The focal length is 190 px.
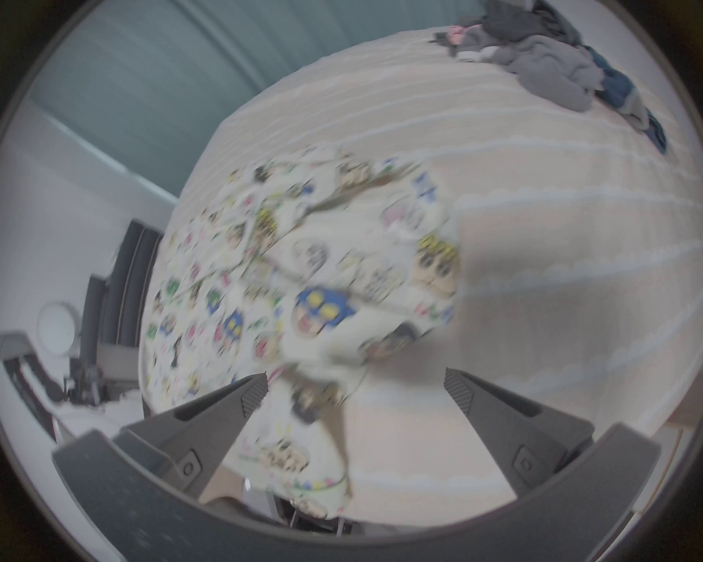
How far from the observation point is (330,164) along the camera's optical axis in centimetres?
19.2

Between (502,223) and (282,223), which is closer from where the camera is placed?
(502,223)

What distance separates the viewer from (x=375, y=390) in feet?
0.428

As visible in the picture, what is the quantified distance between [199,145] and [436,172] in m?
2.023

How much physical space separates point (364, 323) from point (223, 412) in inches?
3.72

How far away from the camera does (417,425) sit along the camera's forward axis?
0.112 m

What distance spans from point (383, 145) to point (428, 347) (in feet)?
0.756

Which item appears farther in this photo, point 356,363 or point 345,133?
point 345,133

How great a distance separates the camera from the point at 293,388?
143 mm

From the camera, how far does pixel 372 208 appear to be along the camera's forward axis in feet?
0.583

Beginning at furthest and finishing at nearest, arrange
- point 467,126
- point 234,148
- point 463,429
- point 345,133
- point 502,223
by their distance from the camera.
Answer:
point 234,148, point 345,133, point 467,126, point 502,223, point 463,429

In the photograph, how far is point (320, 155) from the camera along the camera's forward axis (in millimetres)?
202

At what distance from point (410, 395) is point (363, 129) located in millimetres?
321

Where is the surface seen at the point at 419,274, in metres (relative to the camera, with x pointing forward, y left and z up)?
(0.146, -0.055, 0.005)

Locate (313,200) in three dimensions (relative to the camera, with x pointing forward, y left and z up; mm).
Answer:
(189, 40, 85)

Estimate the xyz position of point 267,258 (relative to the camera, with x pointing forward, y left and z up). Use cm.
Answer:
(19.5, 9.1, 2.4)

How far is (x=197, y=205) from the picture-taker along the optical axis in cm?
41.2

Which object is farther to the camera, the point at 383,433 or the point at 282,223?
the point at 282,223

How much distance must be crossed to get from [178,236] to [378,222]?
56.9cm

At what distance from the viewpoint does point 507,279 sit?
117mm

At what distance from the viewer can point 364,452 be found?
0.386ft

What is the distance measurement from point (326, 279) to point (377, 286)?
0.159 ft

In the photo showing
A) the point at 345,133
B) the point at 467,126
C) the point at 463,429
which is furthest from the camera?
the point at 345,133
